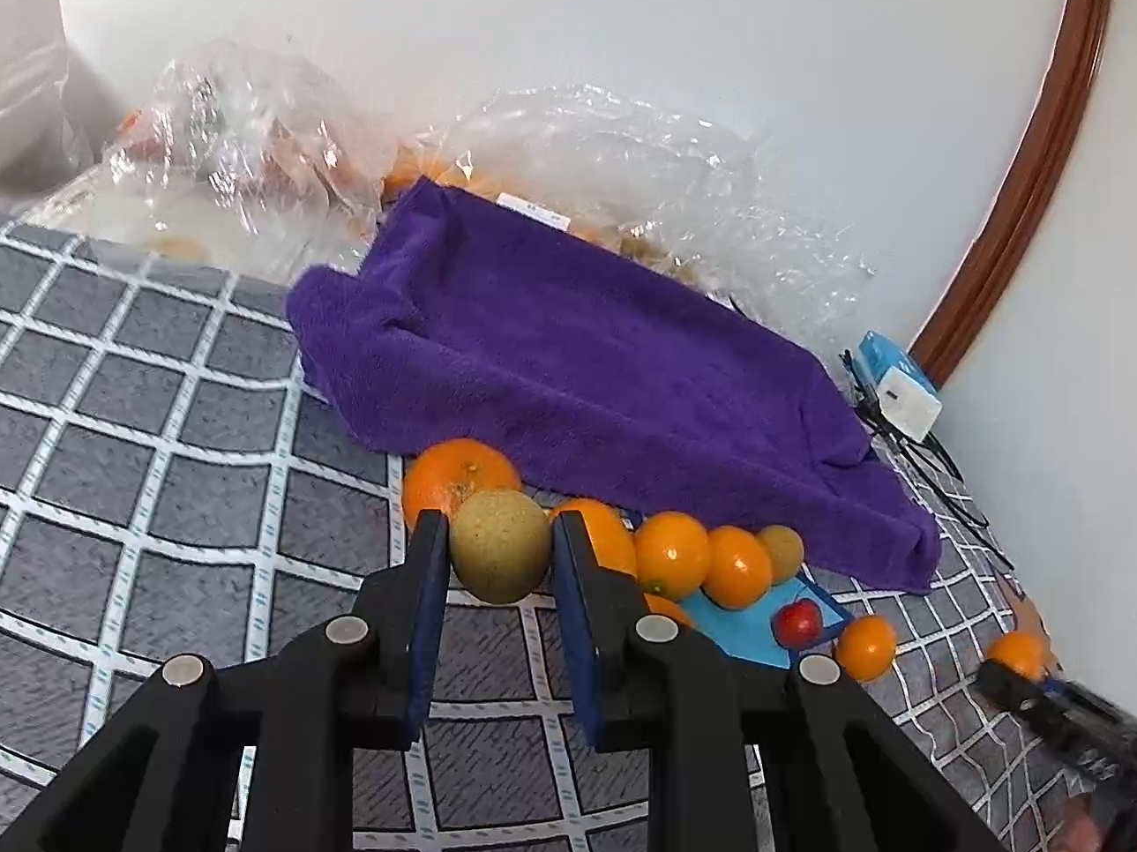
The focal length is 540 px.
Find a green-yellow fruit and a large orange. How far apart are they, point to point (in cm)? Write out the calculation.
Green-yellow fruit: pixel (499, 534), depth ≈ 11.1 cm
Large orange: pixel (445, 474), depth ≈ 16.7 cm
Gap across the image ≈ 1.7 cm
Depth gap = 16.7 - 11.1 = 5.6 cm
Straight-line distance = sqrt(gap across the image^2 + depth gap^2) = sqrt(1.7^2 + 5.6^2) = 5.9 cm
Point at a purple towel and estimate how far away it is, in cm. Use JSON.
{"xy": [617, 386], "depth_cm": 29.3}
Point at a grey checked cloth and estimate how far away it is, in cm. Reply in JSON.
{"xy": [73, 467], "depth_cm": 13.3}
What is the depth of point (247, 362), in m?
0.202
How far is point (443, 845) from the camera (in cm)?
9.6
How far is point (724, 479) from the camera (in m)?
0.216
